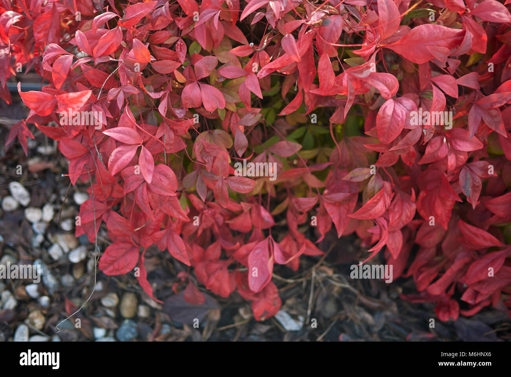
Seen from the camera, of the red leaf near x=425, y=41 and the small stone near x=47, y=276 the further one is the small stone.
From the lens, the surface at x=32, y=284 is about 42 cm away.
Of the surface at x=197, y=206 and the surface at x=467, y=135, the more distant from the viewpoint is the surface at x=197, y=206.
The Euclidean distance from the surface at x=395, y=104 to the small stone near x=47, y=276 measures 34 cm.
